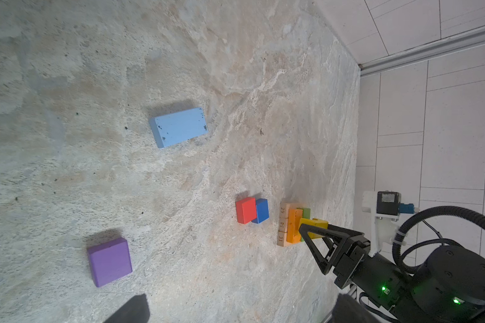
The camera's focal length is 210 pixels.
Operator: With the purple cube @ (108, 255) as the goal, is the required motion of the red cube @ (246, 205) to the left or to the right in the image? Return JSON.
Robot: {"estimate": "left"}
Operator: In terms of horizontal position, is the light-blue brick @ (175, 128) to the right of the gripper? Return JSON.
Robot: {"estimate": false}
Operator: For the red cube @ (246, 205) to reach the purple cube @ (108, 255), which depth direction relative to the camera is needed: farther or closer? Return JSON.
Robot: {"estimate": "closer"}
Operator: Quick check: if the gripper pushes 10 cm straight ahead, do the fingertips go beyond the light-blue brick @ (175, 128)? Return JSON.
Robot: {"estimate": false}
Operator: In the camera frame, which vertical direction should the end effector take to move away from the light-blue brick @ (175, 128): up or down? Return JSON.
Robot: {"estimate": "down"}
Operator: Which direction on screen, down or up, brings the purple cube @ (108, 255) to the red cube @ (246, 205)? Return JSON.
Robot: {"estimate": "up"}
